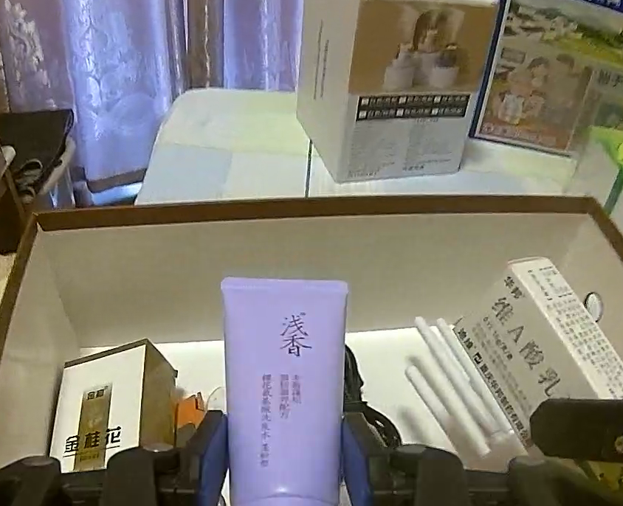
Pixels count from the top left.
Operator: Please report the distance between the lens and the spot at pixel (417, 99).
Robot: Roughly 46.4 centimetres from the viewpoint.
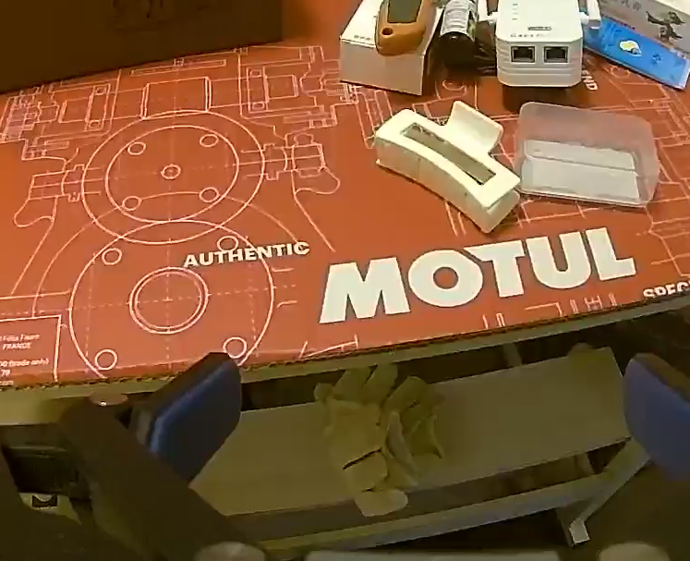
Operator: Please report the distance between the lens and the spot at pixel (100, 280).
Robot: Roughly 36.6 centimetres from the viewpoint.
